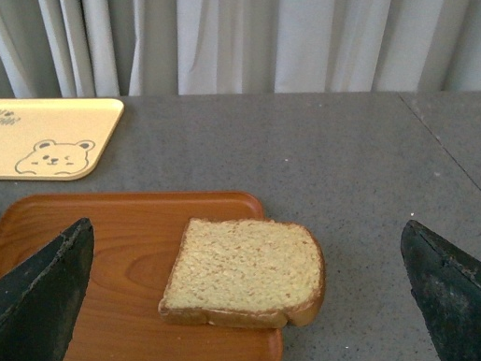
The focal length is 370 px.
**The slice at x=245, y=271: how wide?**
0.144 metres

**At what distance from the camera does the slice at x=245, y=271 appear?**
0.350 metres

